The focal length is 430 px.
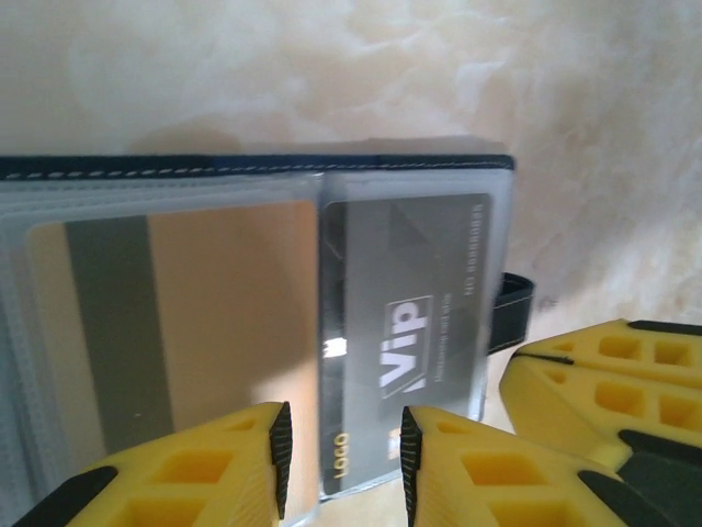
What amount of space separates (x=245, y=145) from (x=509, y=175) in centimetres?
9.0

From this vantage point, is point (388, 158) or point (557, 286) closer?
point (388, 158)

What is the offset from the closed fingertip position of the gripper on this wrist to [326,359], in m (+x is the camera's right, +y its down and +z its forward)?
(-0.005, -0.011, 0.017)

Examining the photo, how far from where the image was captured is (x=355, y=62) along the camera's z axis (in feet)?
0.350

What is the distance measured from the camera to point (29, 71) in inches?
2.83

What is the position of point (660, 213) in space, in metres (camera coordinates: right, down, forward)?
(0.175, -0.030, 0.235)

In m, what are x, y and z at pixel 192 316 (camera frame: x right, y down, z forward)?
(-0.031, 0.010, 0.088)

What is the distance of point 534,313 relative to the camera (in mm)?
185

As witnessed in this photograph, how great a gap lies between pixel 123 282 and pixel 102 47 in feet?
0.139

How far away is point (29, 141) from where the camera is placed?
7.4 centimetres

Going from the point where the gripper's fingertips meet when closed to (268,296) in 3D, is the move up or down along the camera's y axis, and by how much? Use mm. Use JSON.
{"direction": "up", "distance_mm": 28}

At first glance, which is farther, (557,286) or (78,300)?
(557,286)

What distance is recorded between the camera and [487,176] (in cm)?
13.0

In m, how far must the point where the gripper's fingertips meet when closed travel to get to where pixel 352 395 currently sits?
0.026

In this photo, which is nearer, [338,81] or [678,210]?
[338,81]

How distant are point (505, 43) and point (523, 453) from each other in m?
0.122

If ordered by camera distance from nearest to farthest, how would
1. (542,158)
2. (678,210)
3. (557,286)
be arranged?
(542,158), (557,286), (678,210)

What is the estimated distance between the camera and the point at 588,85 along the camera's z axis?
0.166 meters

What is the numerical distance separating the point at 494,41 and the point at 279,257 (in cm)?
9.8

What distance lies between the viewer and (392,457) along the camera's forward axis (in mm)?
138

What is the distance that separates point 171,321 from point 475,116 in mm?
107

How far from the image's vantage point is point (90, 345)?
0.259ft

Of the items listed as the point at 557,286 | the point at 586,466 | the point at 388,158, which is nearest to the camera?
the point at 586,466

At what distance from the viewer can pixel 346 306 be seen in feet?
0.362

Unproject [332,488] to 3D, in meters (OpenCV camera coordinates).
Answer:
(-0.003, 0.064, 0.125)

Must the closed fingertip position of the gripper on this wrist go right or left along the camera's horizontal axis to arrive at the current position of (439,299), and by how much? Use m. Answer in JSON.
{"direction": "right", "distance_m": 0.028}

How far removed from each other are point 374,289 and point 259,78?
0.058 meters
